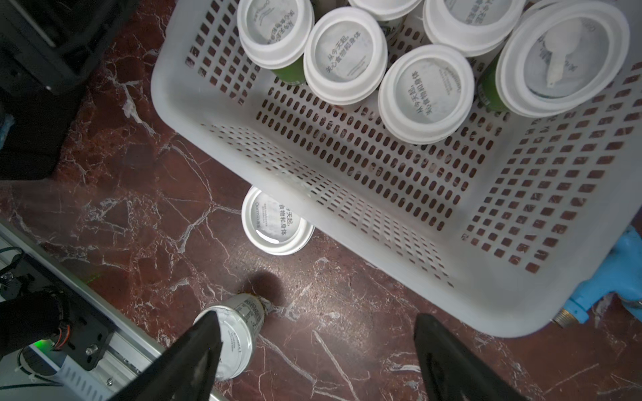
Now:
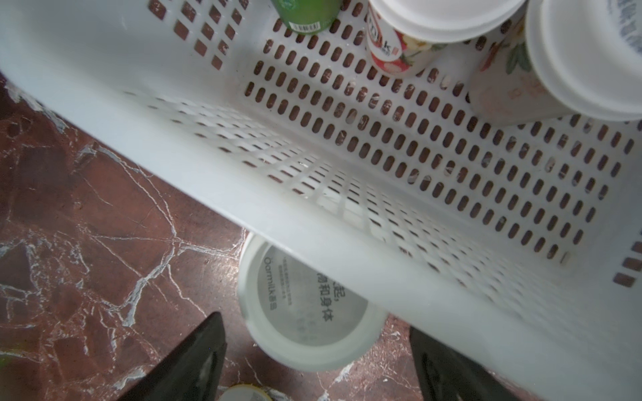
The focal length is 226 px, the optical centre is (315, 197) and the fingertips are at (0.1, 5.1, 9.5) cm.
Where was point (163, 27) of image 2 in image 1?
[215, 89]
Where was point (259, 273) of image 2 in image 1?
[252, 209]
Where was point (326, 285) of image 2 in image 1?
[283, 210]
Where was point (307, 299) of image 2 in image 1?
[274, 218]
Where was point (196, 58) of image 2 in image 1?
[230, 101]
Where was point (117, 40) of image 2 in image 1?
[196, 99]
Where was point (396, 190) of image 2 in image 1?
[338, 178]
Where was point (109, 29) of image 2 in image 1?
[194, 95]
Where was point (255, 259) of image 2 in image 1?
[250, 202]
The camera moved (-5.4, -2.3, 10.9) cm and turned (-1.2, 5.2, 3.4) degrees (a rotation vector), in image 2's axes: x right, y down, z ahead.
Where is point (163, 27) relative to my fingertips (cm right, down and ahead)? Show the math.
In image 1: (215, 89)
Lens distortion: small
With the camera's turn undone = (215, 89) rotated by (1.2, -5.2, -3.4) degrees = (181, 85)
Disparity in y = 85 − 27 = 58 px
Pixels from centre = 85 − 197 = -112 px
Depth = (focal length × move down − pixels from centre × move ahead) / disparity = (226 × (-2.3) − (-112) × 10.9) / 58 = (-519.8 − (-1220.8)) / 58 = 701 / 58 = 12.1 cm
Right of the camera ≈ -8.2 cm
Down from the camera ≈ -8.5 cm
Offset = (right, down, depth) − fingertips = (-8.2, -8.5, 12.1) − (0.1, 5.1, 9.5) = (-8.3, -13.6, 2.6) cm
If I closed now, would that point be between the fingertips? no
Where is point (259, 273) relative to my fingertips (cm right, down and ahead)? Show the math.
In image 1: (252, 209)
Lens distortion: small
With the camera's turn undone = (252, 209) rotated by (1.2, -5.2, -3.4) degrees = (230, 209)
Disparity in y = 209 − 273 = -64 px
Pixels from centre = 209 − 197 = 12 px
Depth = (focal length × move down − pixels from centre × move ahead) / disparity = (226 × (-2.3) − 12 × 10.9) / (-64) = (-519.8 − 130.8) / (-64) = -650.6 / (-64) = 10.2 cm
Right of the camera ≈ -2.5 cm
Down from the camera ≈ 3.2 cm
Offset = (right, down, depth) − fingertips = (-2.5, 3.2, 10.2) − (0.1, 5.1, 9.5) = (-2.6, -1.9, 0.7) cm
If I closed now, would that point be between the fingertips? maybe
